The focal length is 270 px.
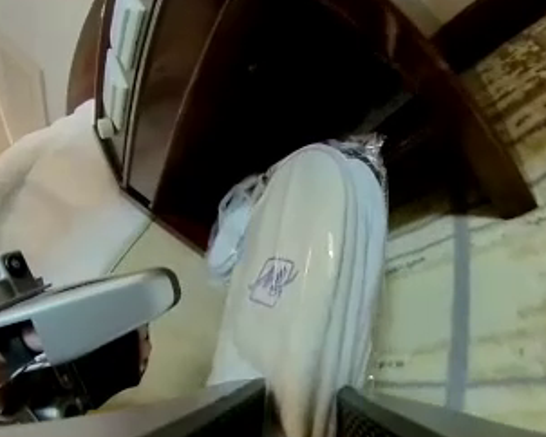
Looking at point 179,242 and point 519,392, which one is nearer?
point 519,392

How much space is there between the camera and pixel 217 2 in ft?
0.655

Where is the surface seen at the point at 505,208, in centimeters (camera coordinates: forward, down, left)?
(19.7, -1.3, -20.9)

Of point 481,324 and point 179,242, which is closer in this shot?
point 481,324

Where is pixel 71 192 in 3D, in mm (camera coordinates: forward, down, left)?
(487, -58, 399)

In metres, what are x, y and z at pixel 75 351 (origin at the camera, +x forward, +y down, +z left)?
(0.115, 0.064, 0.102)

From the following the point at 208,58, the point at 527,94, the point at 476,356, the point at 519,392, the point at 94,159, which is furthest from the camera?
the point at 94,159

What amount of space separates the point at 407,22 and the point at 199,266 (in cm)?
53.1

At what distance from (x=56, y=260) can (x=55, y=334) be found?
0.428m

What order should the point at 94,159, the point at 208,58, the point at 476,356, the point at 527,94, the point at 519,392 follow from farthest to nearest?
the point at 94,159 > the point at 527,94 > the point at 208,58 > the point at 476,356 > the point at 519,392

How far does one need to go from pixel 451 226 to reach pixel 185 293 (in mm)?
477

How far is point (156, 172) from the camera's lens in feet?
1.353

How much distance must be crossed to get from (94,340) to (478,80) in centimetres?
66.5

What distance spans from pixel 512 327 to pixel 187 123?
1.238 feet

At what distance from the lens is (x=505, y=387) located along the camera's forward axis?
0.386ft

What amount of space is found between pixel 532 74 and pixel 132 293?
545 mm

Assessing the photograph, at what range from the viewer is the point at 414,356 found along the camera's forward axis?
7.69 inches

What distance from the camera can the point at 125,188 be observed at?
19.21 inches

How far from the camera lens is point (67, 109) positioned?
1276 mm

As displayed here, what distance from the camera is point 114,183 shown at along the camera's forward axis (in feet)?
1.776

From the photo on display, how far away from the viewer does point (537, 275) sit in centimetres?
14.5

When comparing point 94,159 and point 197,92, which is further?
point 94,159

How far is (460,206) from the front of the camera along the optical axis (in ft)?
0.875
